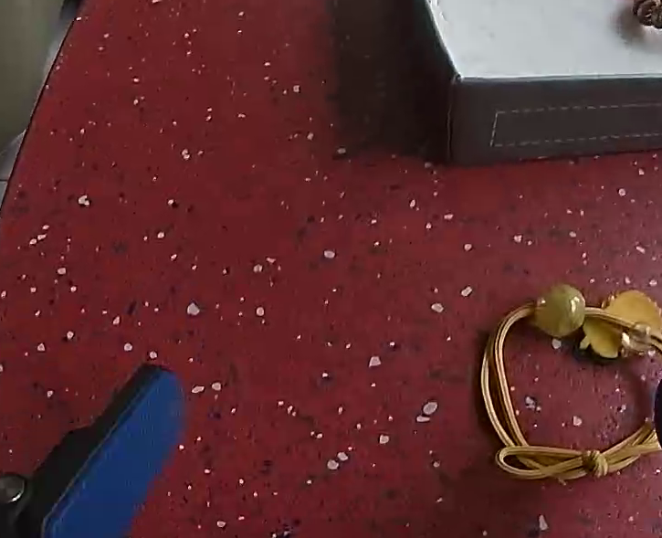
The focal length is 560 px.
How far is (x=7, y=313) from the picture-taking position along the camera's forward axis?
0.552 ft

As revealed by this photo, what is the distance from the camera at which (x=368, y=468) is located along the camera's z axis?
0.132 m

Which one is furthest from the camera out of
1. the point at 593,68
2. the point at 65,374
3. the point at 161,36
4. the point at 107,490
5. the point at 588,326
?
the point at 161,36

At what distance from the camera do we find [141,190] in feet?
0.608

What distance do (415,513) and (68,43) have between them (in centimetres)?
24.7

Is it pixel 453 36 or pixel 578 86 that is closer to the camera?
pixel 578 86

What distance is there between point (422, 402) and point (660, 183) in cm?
10.5

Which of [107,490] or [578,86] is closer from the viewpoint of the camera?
[107,490]

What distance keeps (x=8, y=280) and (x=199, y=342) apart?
8.0cm

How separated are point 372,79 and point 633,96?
0.307 feet

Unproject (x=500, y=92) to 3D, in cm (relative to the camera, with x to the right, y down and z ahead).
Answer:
(4.5, -4.7, 14.2)

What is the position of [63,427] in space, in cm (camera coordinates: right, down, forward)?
(-7.9, 4.7, 14.8)

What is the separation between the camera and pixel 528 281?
0.149 m

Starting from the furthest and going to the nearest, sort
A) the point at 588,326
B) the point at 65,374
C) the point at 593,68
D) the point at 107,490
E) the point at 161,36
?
the point at 161,36 > the point at 593,68 > the point at 65,374 > the point at 588,326 > the point at 107,490

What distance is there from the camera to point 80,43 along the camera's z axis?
235 mm

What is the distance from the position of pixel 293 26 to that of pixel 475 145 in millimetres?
104

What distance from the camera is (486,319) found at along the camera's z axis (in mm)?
146

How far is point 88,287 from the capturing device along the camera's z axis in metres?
0.169

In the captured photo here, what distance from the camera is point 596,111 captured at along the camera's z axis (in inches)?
5.82

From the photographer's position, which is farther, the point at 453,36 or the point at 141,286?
the point at 453,36

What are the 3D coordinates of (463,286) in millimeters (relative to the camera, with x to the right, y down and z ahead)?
(36, 5, 152)

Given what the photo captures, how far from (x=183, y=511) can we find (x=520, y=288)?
108 millimetres

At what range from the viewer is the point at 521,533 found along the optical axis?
11.8 cm
